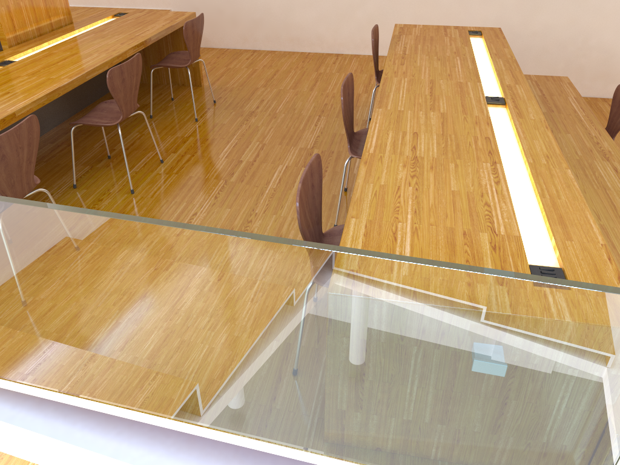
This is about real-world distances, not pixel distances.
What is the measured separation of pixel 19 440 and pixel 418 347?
161cm

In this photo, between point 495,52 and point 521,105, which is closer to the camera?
point 521,105

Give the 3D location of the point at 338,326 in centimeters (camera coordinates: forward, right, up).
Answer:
(135, 7, -24)

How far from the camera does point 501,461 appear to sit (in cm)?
146

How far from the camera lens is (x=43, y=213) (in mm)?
1417

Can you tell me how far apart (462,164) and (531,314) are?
91cm

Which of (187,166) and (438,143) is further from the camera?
(187,166)

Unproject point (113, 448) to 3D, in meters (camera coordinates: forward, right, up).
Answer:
(1.94, -0.71, -0.78)

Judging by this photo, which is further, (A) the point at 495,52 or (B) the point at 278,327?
(A) the point at 495,52

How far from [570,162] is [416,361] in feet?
6.08

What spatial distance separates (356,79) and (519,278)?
4.00 metres

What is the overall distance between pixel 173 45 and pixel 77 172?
1750 mm

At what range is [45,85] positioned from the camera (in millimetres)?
2797

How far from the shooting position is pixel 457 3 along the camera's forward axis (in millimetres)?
5133

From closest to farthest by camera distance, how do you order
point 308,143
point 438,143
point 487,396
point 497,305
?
point 497,305, point 487,396, point 438,143, point 308,143

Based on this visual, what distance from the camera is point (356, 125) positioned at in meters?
3.93

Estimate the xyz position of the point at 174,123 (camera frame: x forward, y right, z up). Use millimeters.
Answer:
(3957, -1002, 801)

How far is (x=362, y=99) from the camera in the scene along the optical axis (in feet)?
14.4

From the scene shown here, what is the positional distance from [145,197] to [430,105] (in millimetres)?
1625

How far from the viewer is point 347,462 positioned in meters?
1.64

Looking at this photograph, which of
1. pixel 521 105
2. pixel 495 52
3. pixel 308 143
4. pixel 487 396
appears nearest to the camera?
pixel 487 396

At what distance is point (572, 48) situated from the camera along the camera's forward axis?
16.9ft

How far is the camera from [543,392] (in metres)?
1.29
